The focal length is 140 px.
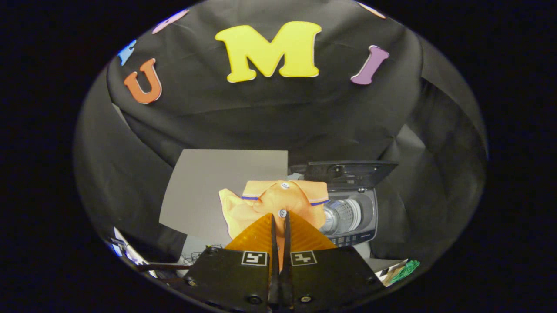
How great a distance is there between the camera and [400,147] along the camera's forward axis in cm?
65.6

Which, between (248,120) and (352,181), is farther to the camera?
(248,120)

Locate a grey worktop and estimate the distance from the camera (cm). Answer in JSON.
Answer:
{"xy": [204, 187], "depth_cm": 34.5}

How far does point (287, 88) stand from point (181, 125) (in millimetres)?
631

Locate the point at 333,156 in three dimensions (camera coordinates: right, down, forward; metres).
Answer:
(0.420, -0.056, 1.100)

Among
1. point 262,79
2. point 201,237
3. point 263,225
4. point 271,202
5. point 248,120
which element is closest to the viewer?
point 263,225

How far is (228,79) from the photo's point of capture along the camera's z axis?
0.44 metres

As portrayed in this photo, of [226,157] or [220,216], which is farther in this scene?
[226,157]

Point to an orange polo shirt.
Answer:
(265, 206)

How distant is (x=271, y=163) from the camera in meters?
0.40

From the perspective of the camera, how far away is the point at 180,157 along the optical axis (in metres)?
0.40

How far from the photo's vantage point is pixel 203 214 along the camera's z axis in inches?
11.81

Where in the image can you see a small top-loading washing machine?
(354, 217)

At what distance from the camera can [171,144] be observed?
2.606 feet

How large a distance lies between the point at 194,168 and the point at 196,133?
493mm

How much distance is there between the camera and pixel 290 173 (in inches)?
52.61

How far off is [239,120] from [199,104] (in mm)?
236

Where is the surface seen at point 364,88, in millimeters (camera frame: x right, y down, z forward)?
(416, -432, 539)

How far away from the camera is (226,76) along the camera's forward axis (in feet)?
1.41

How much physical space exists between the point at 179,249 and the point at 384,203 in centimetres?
186.1
